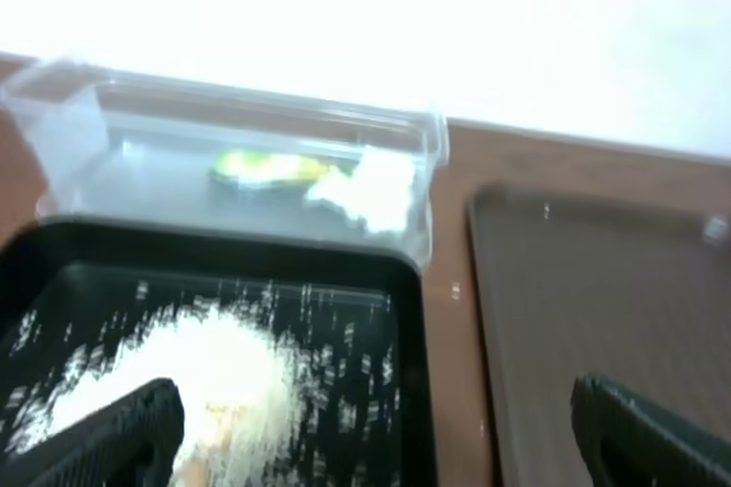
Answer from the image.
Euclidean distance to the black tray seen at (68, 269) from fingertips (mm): 315
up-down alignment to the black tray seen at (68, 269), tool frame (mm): down 84
